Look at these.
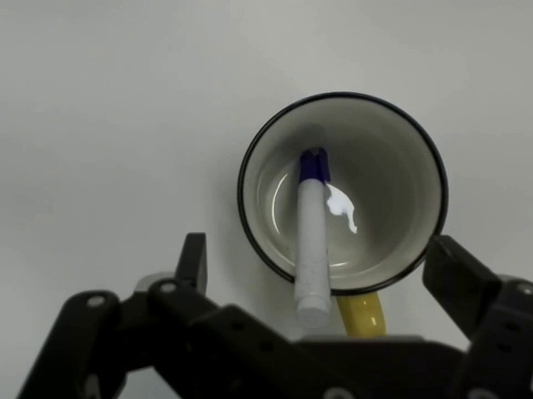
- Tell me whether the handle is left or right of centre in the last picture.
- right
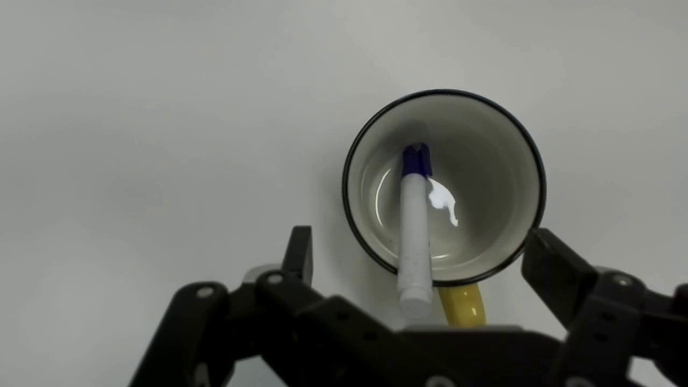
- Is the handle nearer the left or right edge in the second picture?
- right
